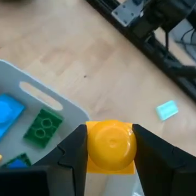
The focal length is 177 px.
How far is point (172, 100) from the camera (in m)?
0.436
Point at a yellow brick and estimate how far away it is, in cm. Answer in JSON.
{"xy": [108, 146], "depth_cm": 8.8}
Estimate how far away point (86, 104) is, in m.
0.311
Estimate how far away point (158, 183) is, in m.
0.069
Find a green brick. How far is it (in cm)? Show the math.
Position in the image: (43, 128)
Endpoints: (33, 143), (52, 113)
Size in the image = sqrt((52 - 33)^2 + (143 - 113)^2) = 36 px
Actual size: about 4.7 cm
Depth = focal length * actual size / size in the image = 177 * 4.7 / 36 = 23.1 cm
